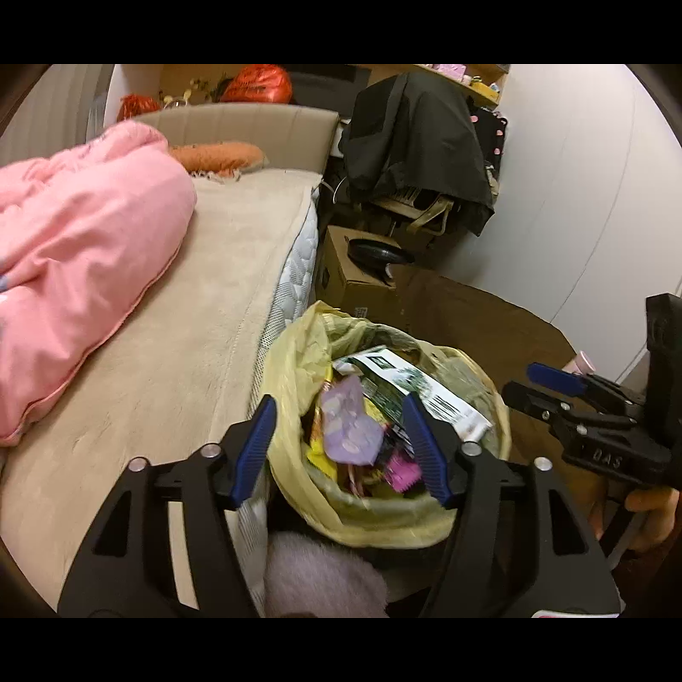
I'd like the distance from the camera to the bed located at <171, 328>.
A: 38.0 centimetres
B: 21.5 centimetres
B
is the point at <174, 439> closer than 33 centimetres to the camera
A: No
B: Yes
B
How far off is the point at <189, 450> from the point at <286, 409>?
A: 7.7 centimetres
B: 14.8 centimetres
A
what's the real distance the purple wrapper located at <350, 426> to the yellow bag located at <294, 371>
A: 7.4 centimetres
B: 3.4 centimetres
A
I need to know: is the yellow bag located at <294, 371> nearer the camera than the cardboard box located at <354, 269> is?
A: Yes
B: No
A
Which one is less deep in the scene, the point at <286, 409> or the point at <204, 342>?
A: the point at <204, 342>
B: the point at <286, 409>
B
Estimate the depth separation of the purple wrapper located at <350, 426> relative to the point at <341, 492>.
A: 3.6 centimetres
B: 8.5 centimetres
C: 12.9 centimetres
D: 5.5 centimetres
D
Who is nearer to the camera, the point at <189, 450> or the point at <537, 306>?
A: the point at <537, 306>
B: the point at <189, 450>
B
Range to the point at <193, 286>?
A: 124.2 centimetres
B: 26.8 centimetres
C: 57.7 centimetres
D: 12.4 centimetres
B
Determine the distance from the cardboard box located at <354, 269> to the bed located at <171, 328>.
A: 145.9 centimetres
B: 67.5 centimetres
B
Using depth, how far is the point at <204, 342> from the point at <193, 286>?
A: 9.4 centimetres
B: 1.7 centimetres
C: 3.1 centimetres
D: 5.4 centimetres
A
